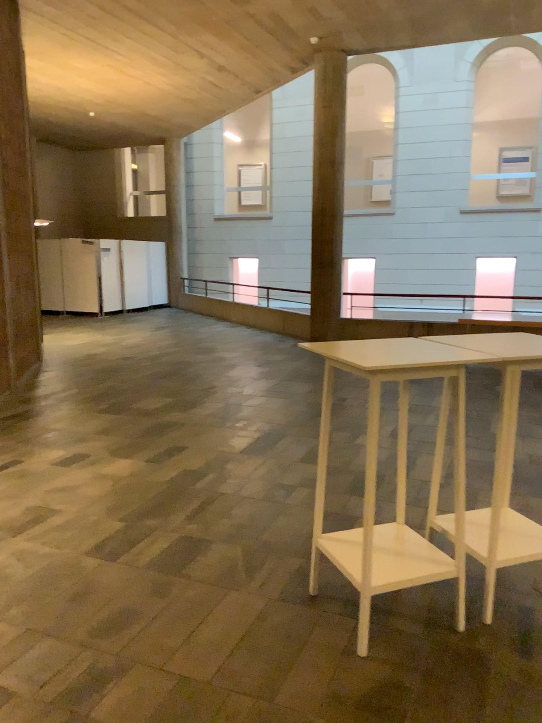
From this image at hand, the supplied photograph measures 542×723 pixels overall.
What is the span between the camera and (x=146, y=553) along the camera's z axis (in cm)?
314

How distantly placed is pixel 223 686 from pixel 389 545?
2.97ft

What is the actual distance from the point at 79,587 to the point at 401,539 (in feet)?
4.97

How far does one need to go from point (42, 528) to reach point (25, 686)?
1.33m

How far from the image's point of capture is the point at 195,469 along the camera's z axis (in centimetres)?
435

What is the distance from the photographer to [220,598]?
2742 mm

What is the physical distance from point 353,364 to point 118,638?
1.47m

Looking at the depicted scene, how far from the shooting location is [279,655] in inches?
92.6

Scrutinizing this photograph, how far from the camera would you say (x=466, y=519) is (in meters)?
2.67

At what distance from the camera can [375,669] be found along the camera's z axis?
89.4 inches

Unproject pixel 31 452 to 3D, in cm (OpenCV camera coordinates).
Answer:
(-186, 71, 461)

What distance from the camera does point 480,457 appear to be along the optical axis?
4.32m

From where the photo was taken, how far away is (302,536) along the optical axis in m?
3.37

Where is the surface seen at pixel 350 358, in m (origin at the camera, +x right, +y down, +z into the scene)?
(0.30, 0.00, 2.34)

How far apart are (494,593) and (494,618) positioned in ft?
0.69

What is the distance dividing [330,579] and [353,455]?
1.84m

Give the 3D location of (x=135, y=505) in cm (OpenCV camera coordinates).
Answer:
(-85, 91, 373)

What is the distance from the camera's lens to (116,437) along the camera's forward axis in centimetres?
497
